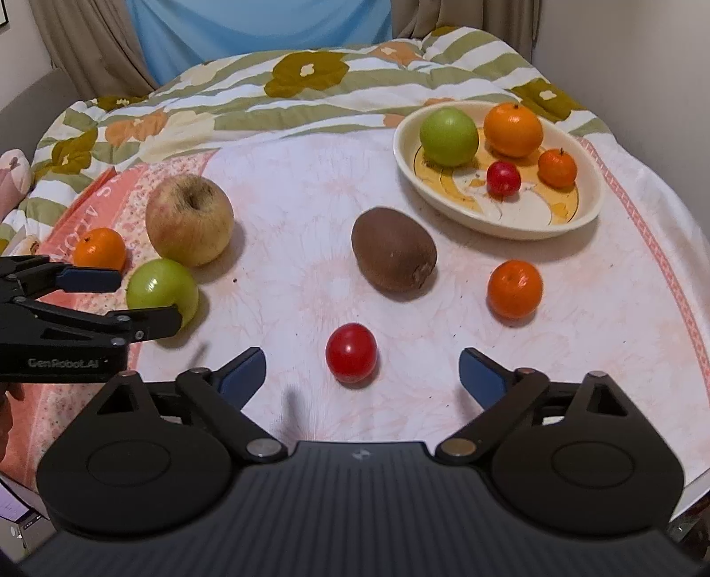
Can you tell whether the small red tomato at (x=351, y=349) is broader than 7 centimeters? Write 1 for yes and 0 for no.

0

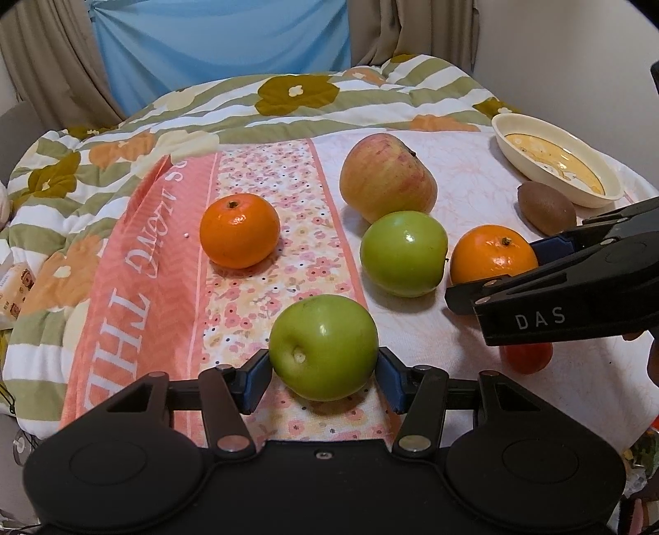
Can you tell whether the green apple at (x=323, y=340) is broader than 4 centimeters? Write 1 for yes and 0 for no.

1

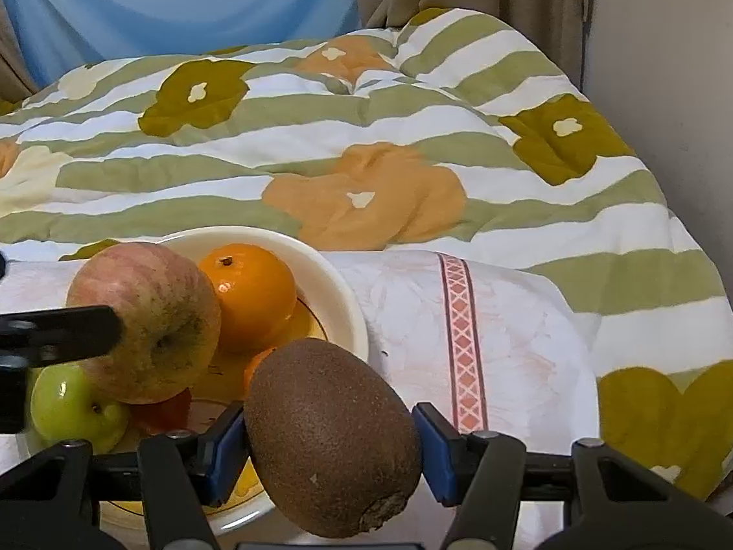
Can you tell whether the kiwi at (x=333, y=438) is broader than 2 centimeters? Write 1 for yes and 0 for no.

1

